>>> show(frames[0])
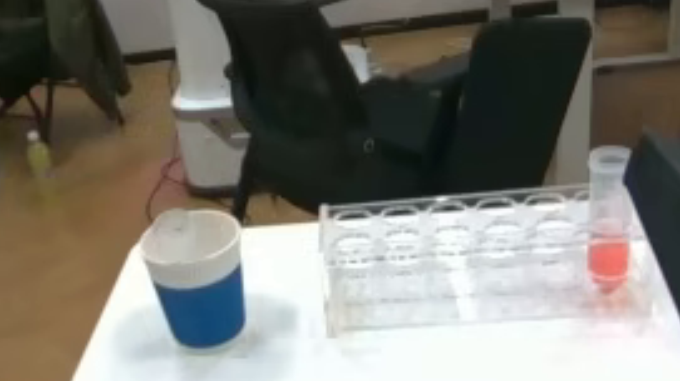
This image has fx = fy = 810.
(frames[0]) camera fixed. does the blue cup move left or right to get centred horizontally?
right
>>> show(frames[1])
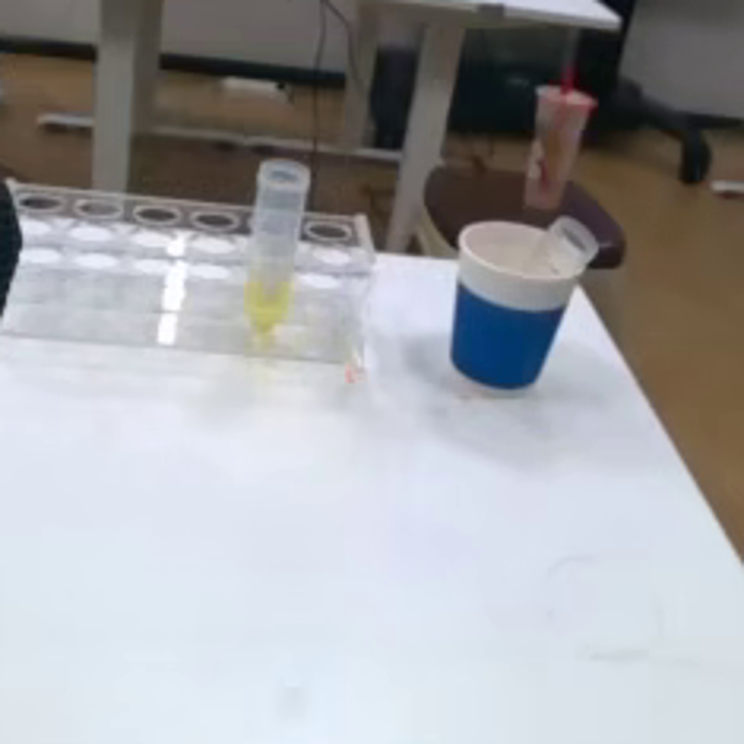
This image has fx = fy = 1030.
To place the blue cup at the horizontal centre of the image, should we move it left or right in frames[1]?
left
